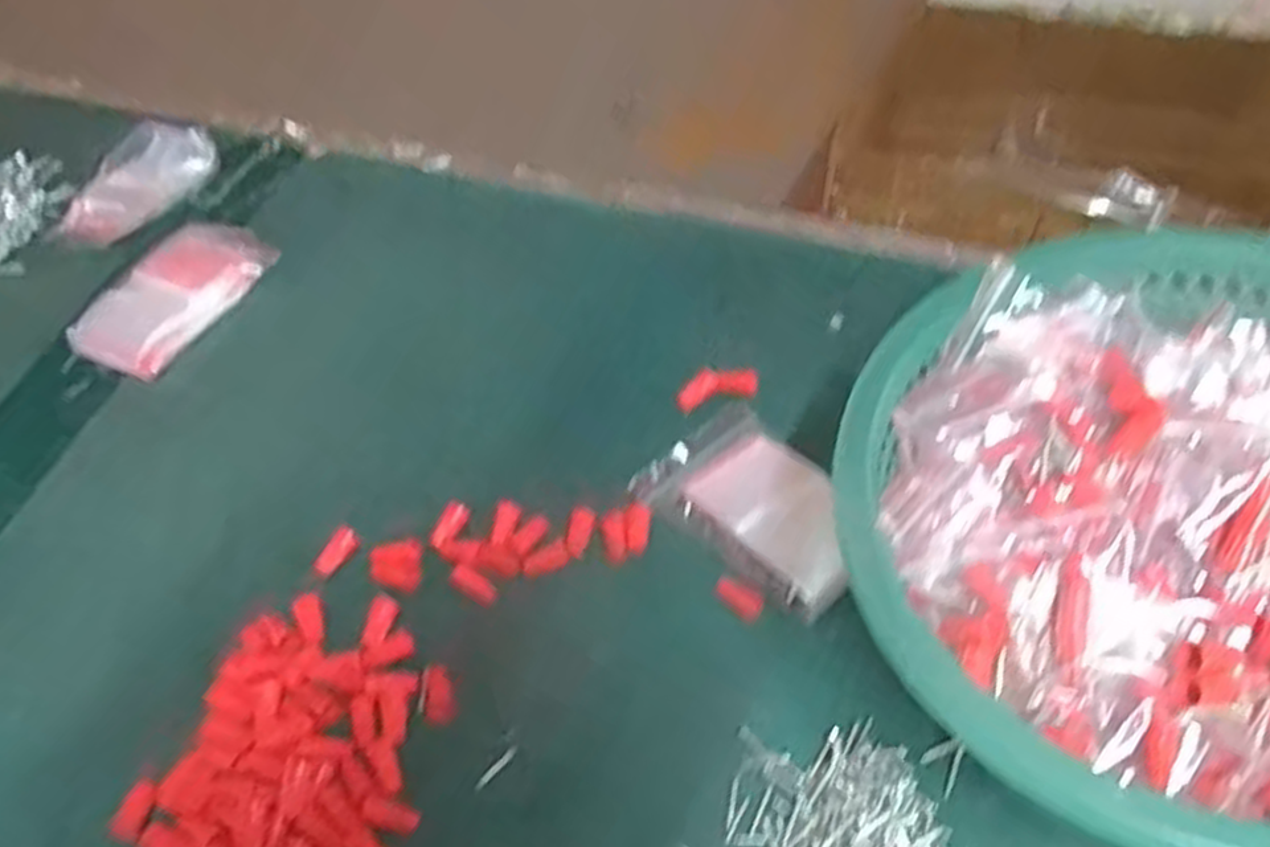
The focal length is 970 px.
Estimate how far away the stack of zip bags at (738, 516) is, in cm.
46.1
